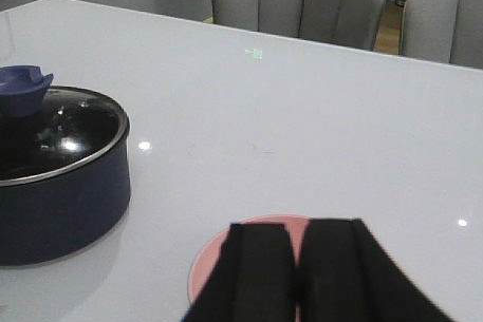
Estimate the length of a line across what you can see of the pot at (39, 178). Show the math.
Actual size ≈ 16.6 cm
Edges: (39, 68), (39, 262)
Apparent size = 262 − 68 = 194 px
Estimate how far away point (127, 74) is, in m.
0.808
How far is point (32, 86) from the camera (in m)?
0.448
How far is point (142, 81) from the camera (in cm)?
78.4
